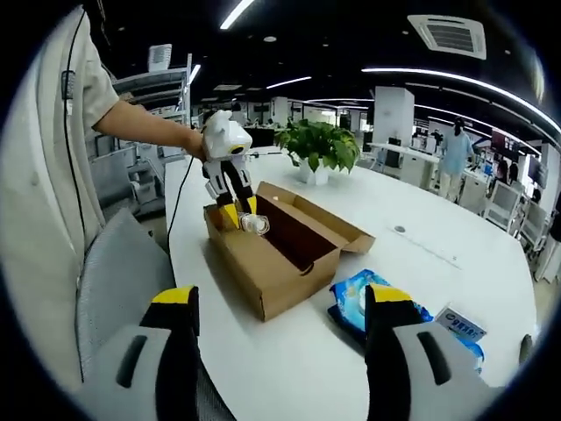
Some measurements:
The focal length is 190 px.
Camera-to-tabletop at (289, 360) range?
7.6 in.
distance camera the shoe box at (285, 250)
16.3 in.
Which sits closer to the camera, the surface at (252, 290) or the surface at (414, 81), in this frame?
The surface at (252, 290).
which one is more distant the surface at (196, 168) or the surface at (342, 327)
The surface at (196, 168).
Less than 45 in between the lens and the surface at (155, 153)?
No.
